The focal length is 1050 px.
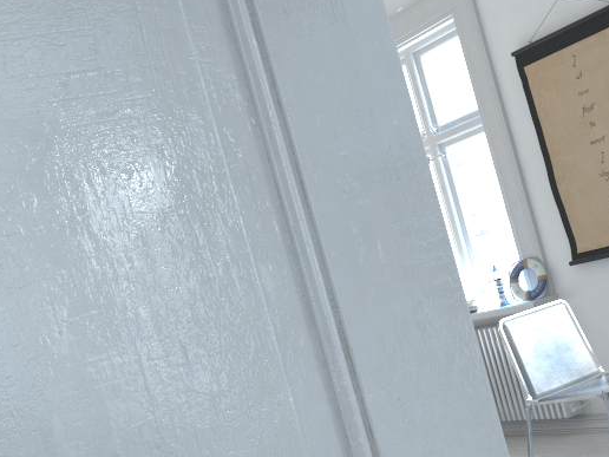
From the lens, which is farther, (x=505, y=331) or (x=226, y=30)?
(x=505, y=331)

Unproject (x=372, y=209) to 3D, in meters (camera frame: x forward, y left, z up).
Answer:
(0.82, -0.05, 0.01)

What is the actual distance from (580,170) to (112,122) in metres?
4.85

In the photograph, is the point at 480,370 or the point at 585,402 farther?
the point at 585,402

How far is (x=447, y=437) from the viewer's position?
815 millimetres

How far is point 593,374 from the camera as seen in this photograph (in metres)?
4.55

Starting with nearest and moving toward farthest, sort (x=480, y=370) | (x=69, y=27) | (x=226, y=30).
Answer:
(x=69, y=27)
(x=226, y=30)
(x=480, y=370)

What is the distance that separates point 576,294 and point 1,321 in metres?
5.16

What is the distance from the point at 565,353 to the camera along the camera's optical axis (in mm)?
4536

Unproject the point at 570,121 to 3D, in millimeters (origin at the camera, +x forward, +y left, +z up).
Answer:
(5321, -1307, 522)

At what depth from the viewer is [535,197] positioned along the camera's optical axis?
5.66 m

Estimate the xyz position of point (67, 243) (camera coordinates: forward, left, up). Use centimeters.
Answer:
(68, 16, -1)

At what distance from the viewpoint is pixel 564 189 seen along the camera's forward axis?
5.43 metres

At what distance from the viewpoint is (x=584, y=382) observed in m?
4.49

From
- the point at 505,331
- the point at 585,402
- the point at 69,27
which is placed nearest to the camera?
the point at 69,27

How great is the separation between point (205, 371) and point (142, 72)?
0.21 metres

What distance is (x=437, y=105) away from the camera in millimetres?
6318

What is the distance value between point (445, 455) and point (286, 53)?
33cm

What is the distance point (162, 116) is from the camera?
738 millimetres

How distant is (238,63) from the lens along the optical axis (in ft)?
2.59

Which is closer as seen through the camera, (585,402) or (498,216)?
(585,402)

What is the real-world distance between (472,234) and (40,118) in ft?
18.7

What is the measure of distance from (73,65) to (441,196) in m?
5.77
